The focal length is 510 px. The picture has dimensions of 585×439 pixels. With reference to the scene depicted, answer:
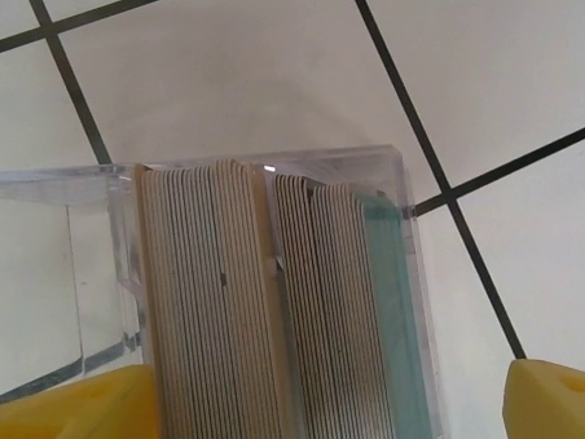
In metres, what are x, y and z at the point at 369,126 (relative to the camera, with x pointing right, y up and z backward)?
(0.027, 0.032, -0.173)

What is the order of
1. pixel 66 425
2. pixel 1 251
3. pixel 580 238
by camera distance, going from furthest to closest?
1. pixel 580 238
2. pixel 1 251
3. pixel 66 425

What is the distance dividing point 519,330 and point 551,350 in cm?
1.4

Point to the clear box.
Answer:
[14,260]

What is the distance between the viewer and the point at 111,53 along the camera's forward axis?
16.5cm

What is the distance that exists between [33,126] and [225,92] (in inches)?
2.36

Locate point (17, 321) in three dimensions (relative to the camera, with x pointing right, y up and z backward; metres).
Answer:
(-0.081, -0.030, -0.157)

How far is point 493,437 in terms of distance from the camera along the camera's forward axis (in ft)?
0.56

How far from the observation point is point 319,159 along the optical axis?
0.17 meters

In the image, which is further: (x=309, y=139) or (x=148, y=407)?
(x=309, y=139)

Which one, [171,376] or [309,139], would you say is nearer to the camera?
[171,376]

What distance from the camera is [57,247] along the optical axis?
15.9cm

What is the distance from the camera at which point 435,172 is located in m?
0.17

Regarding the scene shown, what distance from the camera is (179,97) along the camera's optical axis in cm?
16.7

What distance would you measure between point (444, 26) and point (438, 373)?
0.400 feet

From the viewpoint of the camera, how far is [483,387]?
0.17 m

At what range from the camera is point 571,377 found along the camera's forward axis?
80 mm

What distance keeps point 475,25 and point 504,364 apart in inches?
4.78
